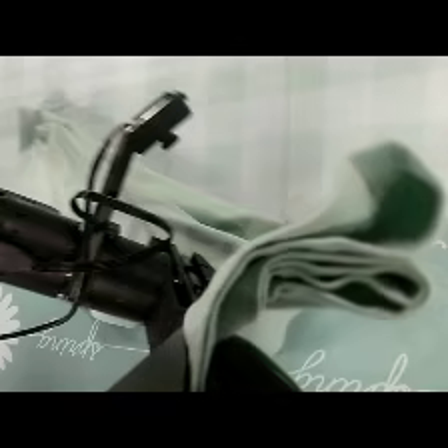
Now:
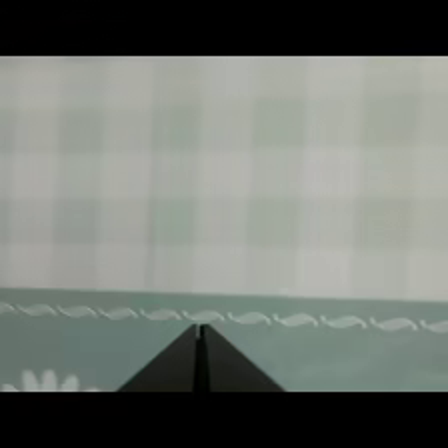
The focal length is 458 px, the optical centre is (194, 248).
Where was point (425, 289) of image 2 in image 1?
out of view
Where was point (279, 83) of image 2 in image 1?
out of view
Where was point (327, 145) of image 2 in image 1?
out of view
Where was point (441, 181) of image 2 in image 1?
out of view
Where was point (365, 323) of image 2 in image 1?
out of view
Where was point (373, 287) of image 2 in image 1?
out of view
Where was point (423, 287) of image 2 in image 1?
out of view
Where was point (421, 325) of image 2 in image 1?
out of view
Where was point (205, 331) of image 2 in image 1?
on the gripper
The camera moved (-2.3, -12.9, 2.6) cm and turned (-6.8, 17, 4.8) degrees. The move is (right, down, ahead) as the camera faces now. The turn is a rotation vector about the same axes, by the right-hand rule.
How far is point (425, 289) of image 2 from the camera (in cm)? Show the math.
Match in image 1: out of view, so can't triangulate
Depth ≈ 34.2 cm
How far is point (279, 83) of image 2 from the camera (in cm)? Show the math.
Match in image 1: out of view, so can't triangulate
Depth ≈ 36.6 cm
